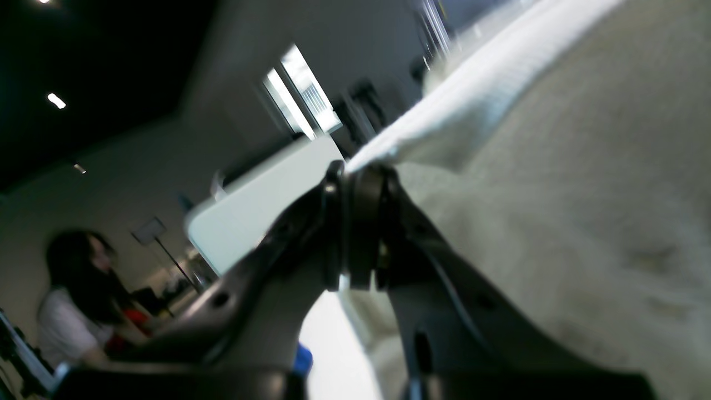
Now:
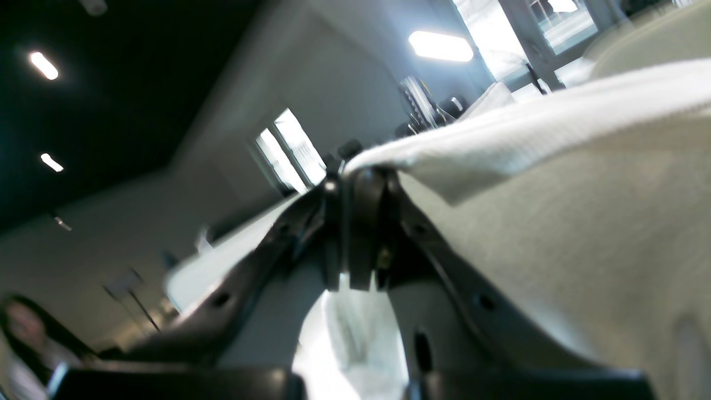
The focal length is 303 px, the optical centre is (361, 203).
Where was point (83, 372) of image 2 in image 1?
on the gripper
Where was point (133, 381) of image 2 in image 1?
on the gripper
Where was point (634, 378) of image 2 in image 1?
on the gripper
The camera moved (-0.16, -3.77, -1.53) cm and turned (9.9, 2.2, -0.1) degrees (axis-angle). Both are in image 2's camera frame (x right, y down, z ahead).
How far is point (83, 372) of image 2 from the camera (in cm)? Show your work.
In image 1: it moves with the camera, so can't triangulate
Depth ≈ 3.9 cm
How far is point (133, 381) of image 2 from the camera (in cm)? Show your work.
In image 1: it moves with the camera, so can't triangulate
Depth ≈ 3.8 cm
